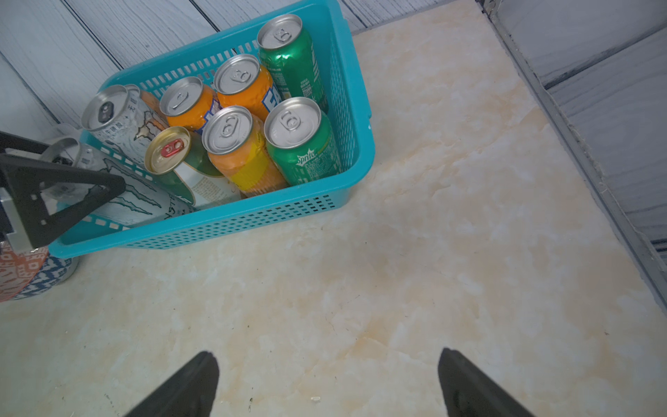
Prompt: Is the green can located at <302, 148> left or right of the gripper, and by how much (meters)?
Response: That's 0.025 m to the left.

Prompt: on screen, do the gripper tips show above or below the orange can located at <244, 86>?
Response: The gripper tips appear below the orange can located at <244, 86> in the photo.

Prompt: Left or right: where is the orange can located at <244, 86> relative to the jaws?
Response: Left.

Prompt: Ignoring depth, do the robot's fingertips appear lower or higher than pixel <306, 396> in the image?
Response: The robot's fingertips are higher in the image.

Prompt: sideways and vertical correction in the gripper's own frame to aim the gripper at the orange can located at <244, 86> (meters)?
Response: Move the gripper 0.089 m to the left and 0.097 m up.

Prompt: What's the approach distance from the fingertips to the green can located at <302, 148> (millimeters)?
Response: I'd say 143 mm.

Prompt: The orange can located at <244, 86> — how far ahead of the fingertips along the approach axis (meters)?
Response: 0.209 m forward.

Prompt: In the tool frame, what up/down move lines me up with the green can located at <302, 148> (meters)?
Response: The TCP, moving up or down in the gripper's frame to center on the green can located at <302, 148>, needs to go 0.051 m up.

